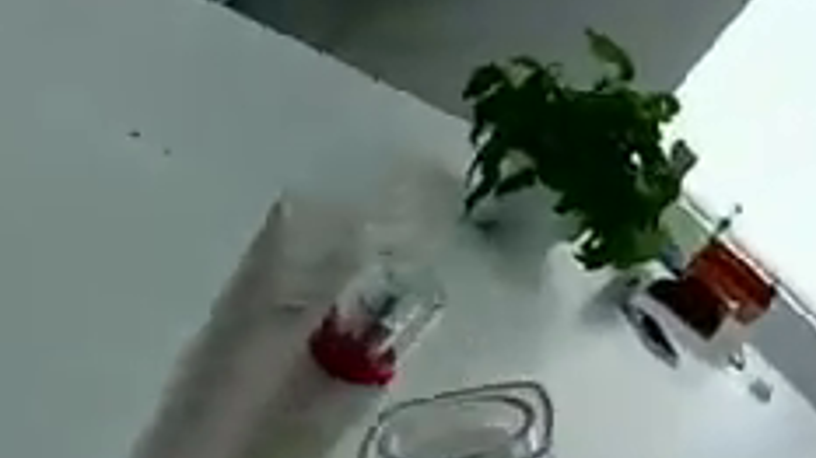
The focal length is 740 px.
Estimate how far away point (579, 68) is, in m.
2.771
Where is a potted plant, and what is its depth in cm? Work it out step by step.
Pixel: (586, 152)
Endpoints: (463, 89), (676, 189)
Span in pixels = √((676 - 463)² + (189 - 89)²) = 235 px
Actual span ≈ 35.5 cm
Distance = focal length × actual span / span in pixels = 740 × 35.5 / 235 = 111.8 cm
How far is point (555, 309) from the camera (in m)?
1.016
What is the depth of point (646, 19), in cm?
267.6
